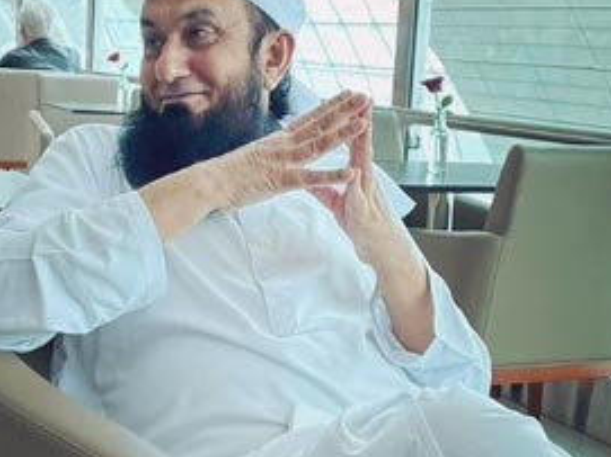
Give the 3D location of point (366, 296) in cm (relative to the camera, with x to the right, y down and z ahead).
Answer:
(8, 9, 175)

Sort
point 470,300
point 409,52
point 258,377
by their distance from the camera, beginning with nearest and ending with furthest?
1. point 258,377
2. point 470,300
3. point 409,52

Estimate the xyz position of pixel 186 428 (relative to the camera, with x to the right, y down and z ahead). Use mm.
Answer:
(-147, 246, 1543)

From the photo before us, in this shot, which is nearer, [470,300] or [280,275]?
[280,275]

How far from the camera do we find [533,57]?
4.80m

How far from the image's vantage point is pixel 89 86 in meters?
7.11

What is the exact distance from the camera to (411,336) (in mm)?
1681

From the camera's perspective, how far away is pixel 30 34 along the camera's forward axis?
7.60 meters

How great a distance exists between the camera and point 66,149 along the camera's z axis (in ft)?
5.94

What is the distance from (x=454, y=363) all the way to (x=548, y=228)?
1426mm

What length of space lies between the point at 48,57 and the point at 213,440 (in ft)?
20.4

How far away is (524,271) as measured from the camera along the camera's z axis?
122 inches

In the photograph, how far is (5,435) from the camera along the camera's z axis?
117cm

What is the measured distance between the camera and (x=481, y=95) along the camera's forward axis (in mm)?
5028

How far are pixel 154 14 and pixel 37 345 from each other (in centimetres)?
58

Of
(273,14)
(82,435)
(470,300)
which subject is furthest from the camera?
(470,300)

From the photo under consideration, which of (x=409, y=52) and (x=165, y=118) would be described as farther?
(x=409, y=52)

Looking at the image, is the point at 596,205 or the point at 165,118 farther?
the point at 596,205

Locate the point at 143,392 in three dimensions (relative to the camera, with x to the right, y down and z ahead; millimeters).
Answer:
(-205, 207, 1586)

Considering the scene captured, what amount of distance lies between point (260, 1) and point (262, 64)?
0.10 m

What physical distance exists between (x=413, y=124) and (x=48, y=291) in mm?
3469

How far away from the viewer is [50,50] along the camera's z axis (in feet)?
24.6

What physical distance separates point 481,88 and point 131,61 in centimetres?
388
